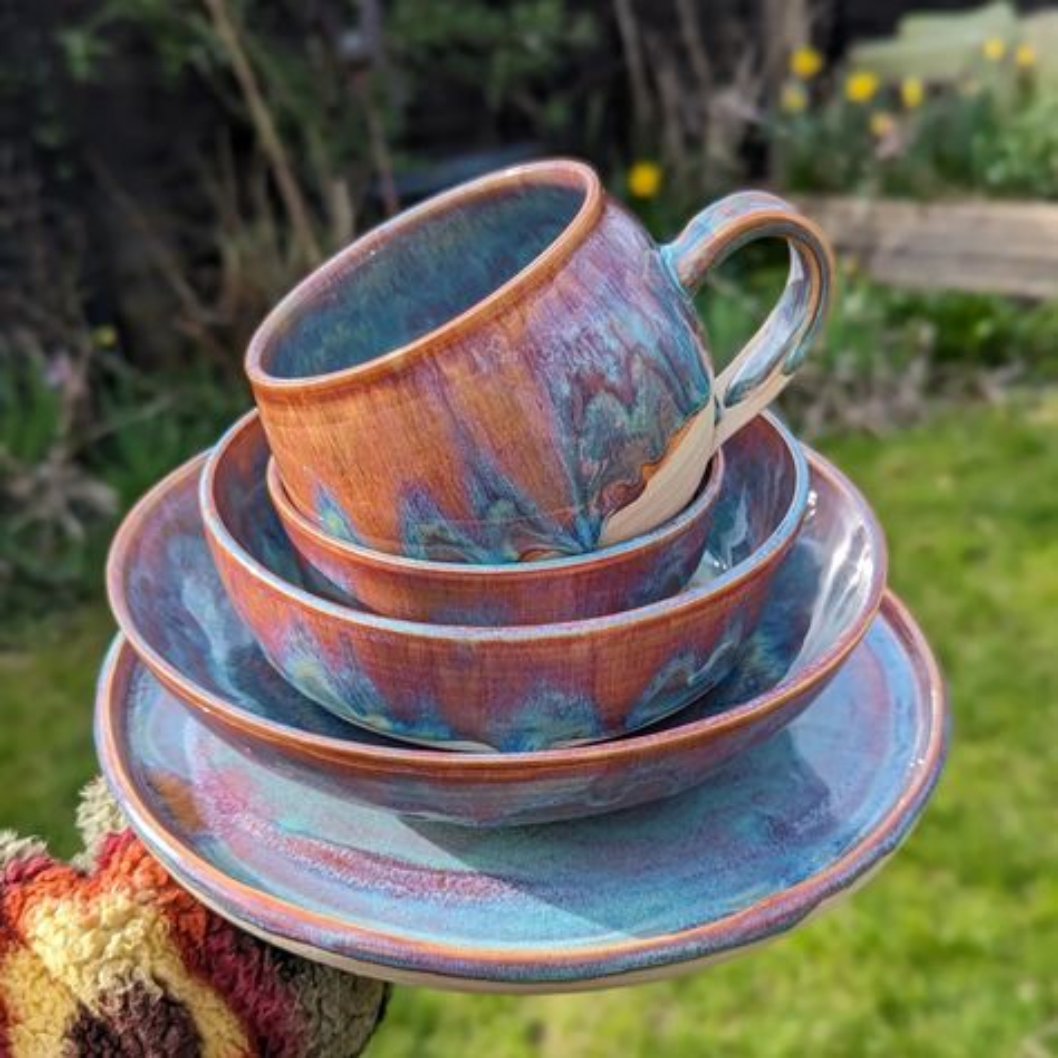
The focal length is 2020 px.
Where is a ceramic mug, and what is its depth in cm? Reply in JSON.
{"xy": [518, 367], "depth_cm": 51.8}
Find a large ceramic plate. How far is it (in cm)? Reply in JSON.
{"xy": [539, 871], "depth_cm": 51.9}
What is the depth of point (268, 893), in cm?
49.9
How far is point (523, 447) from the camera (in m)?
0.523
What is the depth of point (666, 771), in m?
0.500
